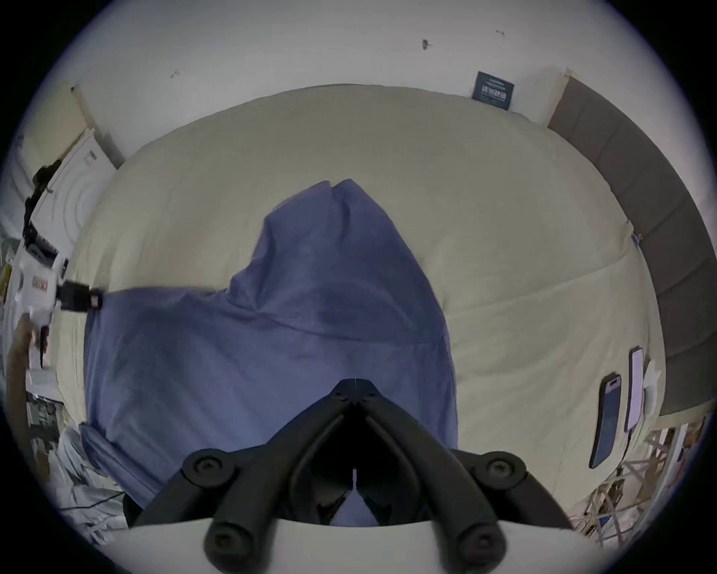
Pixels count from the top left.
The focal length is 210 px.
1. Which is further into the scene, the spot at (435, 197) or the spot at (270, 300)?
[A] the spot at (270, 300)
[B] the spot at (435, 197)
B
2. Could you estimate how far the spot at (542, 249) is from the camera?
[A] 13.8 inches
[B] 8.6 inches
B
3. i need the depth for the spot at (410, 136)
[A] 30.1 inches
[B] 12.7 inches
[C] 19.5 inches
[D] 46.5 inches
B
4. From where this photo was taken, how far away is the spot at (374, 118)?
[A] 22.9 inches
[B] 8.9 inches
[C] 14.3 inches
C
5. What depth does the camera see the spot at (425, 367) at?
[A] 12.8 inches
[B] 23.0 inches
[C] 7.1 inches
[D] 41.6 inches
C
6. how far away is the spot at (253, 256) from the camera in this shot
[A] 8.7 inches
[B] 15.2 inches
A
